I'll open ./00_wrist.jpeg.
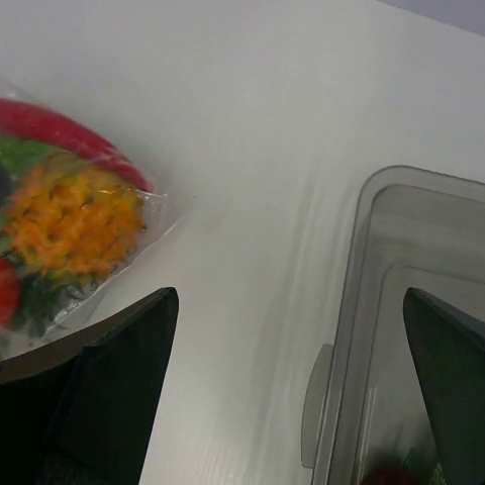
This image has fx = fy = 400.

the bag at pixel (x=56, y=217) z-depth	11.5 inches
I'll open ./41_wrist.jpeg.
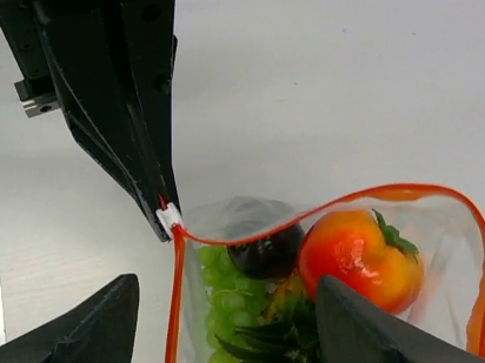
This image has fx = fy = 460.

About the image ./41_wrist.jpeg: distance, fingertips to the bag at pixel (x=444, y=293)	15.1 inches
